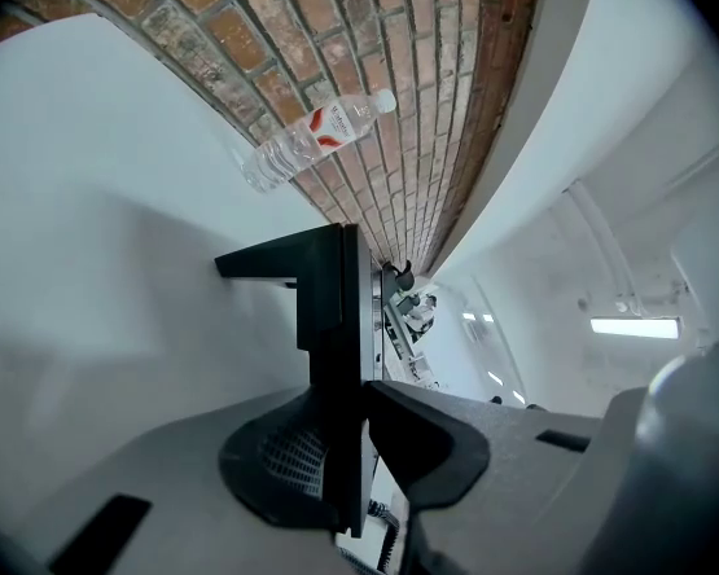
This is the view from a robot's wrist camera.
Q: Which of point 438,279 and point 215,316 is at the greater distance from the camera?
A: Point 438,279
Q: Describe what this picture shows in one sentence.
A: A wide-angle view from a gripper shows its dark fingers at a black device on a white surface, with a clear plastic bottle nearby, a brick wall behind it and a room with ceiling lights beyond.
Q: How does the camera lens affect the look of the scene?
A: The wide-angle lens makes straight edges look strongly curved.
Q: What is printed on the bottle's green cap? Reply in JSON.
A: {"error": "the cap is not green", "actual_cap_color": "white"}
